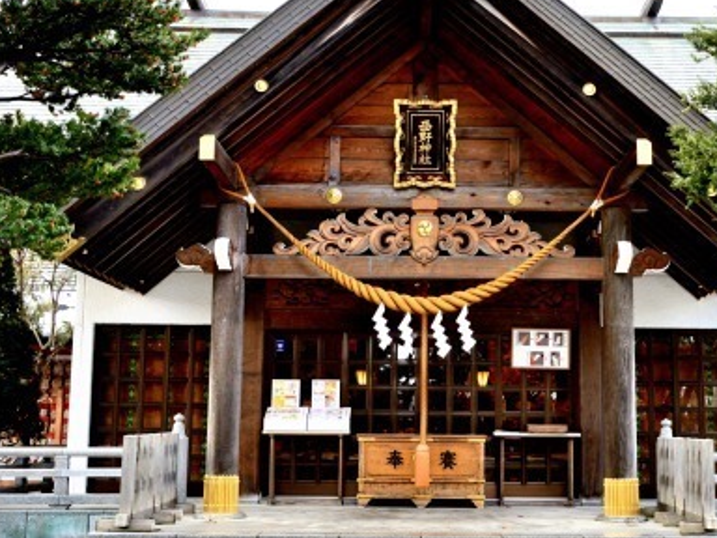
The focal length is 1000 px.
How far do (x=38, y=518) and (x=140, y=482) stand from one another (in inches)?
116

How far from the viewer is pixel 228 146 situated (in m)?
12.1

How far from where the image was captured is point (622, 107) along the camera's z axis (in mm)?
11338

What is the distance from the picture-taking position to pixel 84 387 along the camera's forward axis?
14964 millimetres

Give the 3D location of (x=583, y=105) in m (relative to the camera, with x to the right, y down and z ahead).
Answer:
(2.65, -1.92, 11.60)

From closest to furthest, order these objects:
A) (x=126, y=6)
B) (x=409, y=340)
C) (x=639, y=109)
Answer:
(x=126, y=6)
(x=639, y=109)
(x=409, y=340)

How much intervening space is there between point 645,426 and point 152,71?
9.22 m

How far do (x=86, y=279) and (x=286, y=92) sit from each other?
16.7ft

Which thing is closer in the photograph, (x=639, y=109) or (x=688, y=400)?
(x=639, y=109)

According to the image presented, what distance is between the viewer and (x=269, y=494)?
13.6 meters

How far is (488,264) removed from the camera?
40.0 feet

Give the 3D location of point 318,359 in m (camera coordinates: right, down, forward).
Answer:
(-0.56, 1.29, 14.54)

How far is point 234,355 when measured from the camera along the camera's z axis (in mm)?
11874

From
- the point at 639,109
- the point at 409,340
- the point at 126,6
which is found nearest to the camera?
the point at 126,6

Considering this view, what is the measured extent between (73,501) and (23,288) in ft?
18.7

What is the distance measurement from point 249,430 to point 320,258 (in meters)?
3.31

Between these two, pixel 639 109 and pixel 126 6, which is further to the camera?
pixel 639 109

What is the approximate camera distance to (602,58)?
36.4 ft

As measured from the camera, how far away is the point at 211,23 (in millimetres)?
19896

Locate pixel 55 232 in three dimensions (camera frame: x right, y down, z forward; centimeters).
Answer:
(-231, -28, 789)

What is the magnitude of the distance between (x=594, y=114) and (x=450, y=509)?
5194mm

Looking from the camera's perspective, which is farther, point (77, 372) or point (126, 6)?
point (77, 372)

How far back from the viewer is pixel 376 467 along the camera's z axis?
13.1 meters
